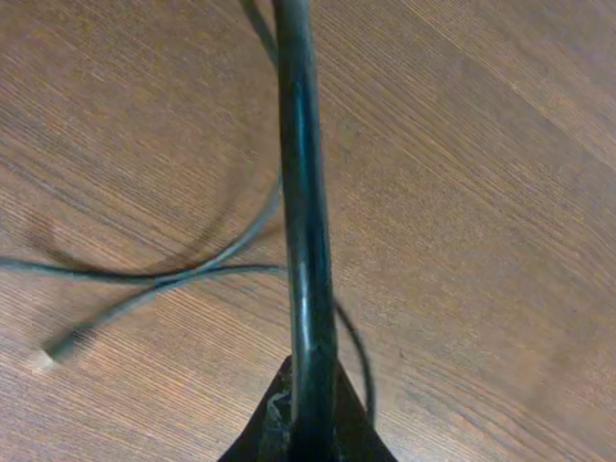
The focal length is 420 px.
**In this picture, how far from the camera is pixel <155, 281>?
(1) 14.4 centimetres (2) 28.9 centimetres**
2

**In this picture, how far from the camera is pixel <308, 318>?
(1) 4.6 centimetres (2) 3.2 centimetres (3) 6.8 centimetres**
3

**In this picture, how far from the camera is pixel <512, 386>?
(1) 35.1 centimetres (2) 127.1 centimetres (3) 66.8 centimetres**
1

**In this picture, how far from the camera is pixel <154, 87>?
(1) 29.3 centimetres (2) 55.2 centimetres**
1

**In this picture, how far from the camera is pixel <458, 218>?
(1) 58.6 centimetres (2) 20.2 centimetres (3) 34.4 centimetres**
3

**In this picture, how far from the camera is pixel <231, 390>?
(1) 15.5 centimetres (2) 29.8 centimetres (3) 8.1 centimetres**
2

